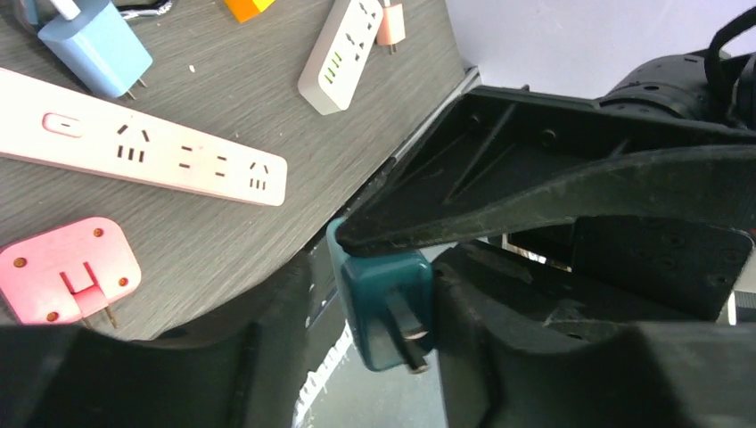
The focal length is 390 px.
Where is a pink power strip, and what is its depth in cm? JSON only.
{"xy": [69, 131], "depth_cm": 21.9}
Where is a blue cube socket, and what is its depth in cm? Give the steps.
Pixel: (93, 42)
Edges: (72, 72), (123, 20)
Span in pixels = √((123 - 72)² + (72 - 20)²) = 73 px
Actual span ≈ 4.4 cm
Distance from the camera = focal length × actual span / span in pixels = 390 × 4.4 / 73 = 23.5 cm
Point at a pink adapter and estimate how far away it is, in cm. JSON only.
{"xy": [69, 269], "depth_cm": 22.9}
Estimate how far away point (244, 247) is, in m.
0.345
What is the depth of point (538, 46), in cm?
69.3
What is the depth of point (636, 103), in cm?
16.2
